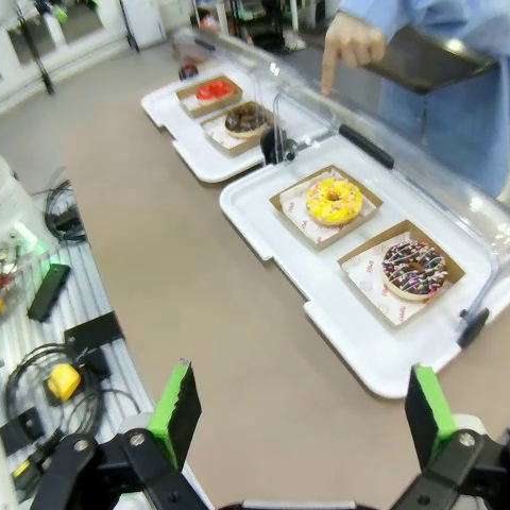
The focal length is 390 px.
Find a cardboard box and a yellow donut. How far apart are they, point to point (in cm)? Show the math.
Cardboard box: pixel (361, 265), depth ≈ 56.7 cm
Yellow donut: pixel (334, 199), depth ≈ 64.1 cm
Offset in the image plane ≈ 11.5 cm
Depth offset = 64.1 - 56.7 = 7.4 cm
Distance = √(offset in the image plane² + depth offset²) = √(11.5² + 7.4²) = 13.7 cm
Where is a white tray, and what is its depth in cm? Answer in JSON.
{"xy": [380, 351], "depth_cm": 48.8}
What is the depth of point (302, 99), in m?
0.540
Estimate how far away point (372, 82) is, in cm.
270.0
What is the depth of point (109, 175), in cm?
78.0
